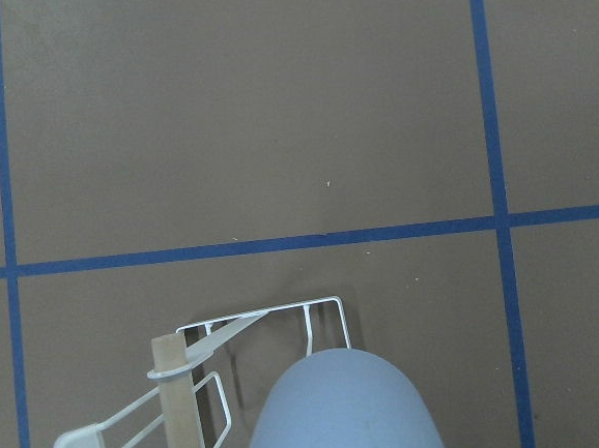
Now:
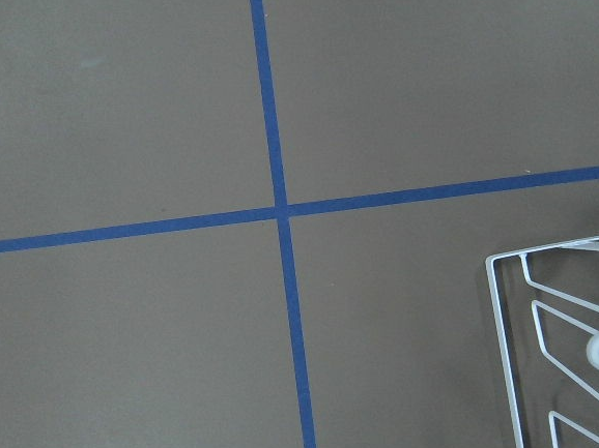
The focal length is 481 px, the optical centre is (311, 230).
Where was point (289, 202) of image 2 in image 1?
[18, 262]
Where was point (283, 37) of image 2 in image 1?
[21, 108]
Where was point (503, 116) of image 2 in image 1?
[213, 185]
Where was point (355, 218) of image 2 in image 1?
[76, 280]
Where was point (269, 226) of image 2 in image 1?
[0, 285]
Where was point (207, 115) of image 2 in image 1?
out of view
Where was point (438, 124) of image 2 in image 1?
[154, 191]
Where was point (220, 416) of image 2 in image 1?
out of view
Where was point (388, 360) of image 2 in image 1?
[100, 420]
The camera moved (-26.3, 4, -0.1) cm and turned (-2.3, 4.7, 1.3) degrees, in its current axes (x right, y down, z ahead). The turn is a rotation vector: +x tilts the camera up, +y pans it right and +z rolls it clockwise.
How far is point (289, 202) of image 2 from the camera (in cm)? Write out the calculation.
In image 1: (18, 262)
Lens distortion: small
With the camera's turn undone = (18, 262) rotated by (2.3, -4.7, -1.3) degrees = (-38, 251)
Parallax in x = -38 - 289 = -327 px
Pixels from centre = -38 - 311 = -349 px
Depth = (focal length * move right - pixels from centre * move ahead) / parallax = (481 * (-26.3) - (-349) * (-0.1)) / (-327) = (-12650.3 - 34.9) / (-327) = -12685.2 / (-327) = 38.8 cm
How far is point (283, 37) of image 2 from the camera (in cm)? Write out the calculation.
In image 1: (21, 108)
Lens distortion: small
With the camera's turn undone = (21, 108) rotated by (2.3, -4.7, -1.3) degrees = (-43, 87)
Parallax in x = -43 - 283 = -326 px
Pixels from centre = -43 - 311 = -354 px
Depth = (focal length * move right - pixels from centre * move ahead) / parallax = (481 * (-26.3) - (-354) * (-0.1)) / (-326) = (-12650.3 - 35.4) / (-326) = -12685.7 / (-326) = 38.9 cm
